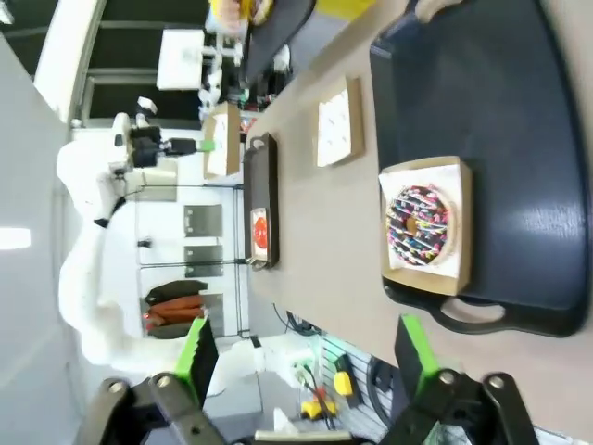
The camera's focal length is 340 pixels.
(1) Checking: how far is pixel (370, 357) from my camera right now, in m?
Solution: 0.768
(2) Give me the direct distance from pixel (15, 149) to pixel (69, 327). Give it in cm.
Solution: 222.9
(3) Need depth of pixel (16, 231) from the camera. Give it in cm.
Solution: 225.6
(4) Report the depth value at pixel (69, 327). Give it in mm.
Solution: 3312
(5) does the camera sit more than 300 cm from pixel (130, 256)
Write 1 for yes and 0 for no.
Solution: 1
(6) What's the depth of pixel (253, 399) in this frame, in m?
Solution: 4.170
